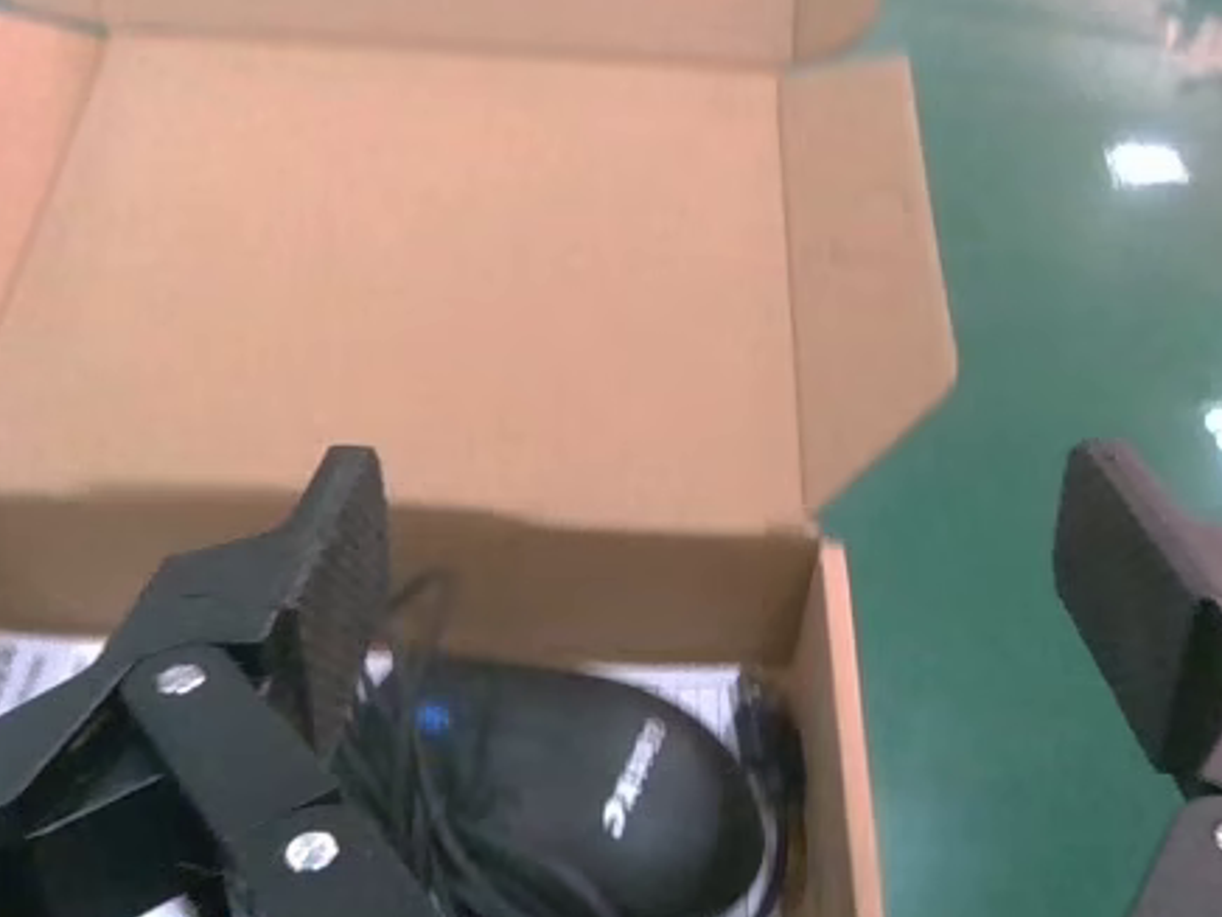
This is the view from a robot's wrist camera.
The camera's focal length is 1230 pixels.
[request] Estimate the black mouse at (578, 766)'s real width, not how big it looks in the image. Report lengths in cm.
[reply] 4.7 centimeters or so.
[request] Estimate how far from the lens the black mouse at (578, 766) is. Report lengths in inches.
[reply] 11.0 inches, roughly.
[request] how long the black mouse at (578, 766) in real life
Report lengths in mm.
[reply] Maybe 92 millimeters.
